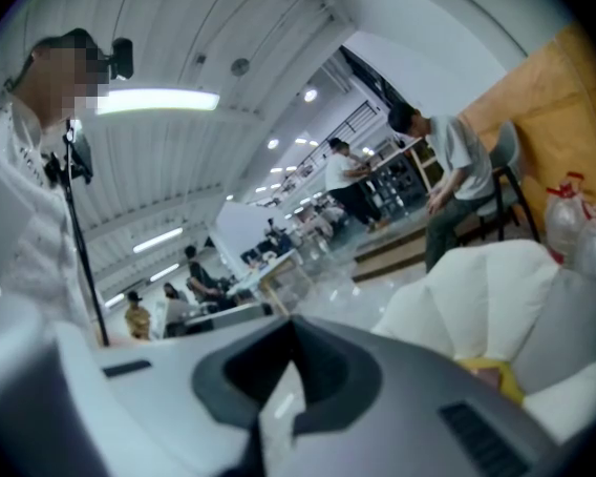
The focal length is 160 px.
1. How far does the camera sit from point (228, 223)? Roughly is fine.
4.58 m or so.
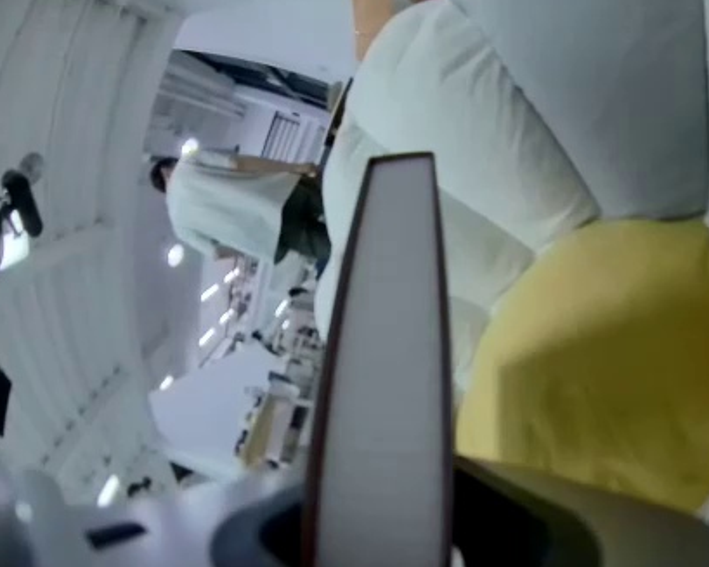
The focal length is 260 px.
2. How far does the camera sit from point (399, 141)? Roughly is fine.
0.33 m or so.
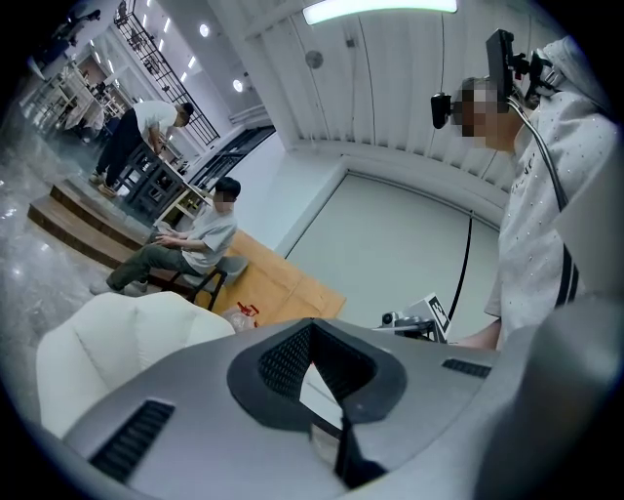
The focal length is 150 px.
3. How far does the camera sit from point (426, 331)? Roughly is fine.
0.14 m or so.
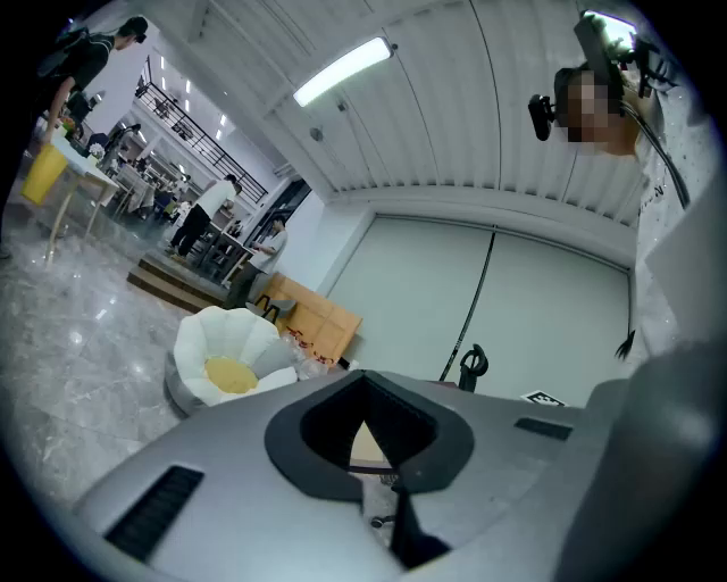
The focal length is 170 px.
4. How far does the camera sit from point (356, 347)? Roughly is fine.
1.76 m or so.
